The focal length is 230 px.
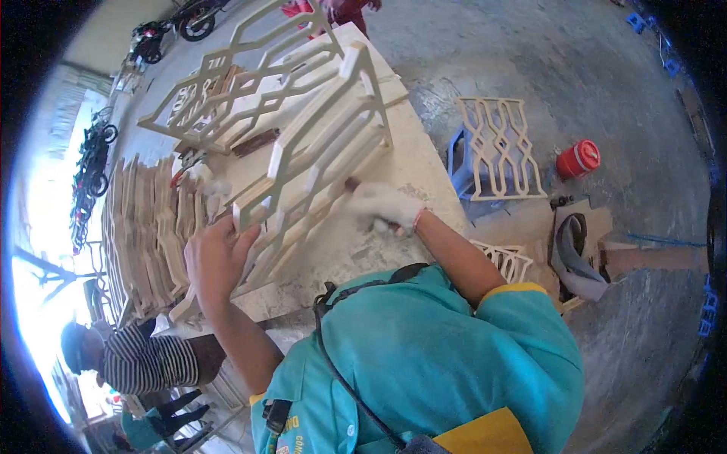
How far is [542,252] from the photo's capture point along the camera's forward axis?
40.27 inches

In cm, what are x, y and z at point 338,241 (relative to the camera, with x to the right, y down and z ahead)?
(-7.2, 0.6, 52.5)

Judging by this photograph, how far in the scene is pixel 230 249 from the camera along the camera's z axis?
235 millimetres

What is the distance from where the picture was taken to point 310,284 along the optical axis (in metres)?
0.54

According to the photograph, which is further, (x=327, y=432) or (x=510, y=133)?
(x=510, y=133)

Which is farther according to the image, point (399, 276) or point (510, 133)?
point (510, 133)

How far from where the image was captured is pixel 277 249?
1.323ft

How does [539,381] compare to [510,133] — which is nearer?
[539,381]

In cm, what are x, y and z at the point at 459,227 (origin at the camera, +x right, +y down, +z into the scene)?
(19.0, -2.2, 47.3)

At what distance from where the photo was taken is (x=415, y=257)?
19.51 inches

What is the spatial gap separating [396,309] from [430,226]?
0.16 meters

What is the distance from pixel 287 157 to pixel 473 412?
292mm

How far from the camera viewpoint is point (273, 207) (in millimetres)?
273

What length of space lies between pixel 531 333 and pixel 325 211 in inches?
16.32

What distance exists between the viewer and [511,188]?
0.75m

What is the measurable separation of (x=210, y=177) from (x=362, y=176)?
488mm

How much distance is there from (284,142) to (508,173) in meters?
0.84

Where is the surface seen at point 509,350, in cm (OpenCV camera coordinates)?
(11.9, 9.6, 15.6)

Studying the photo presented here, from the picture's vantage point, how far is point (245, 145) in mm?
528

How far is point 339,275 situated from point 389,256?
0.12 m

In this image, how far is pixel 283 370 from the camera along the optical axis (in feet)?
0.78

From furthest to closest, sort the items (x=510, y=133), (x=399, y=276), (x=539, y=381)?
(x=510, y=133) → (x=399, y=276) → (x=539, y=381)

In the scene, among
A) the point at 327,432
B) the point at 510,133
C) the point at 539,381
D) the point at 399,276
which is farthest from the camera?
the point at 510,133
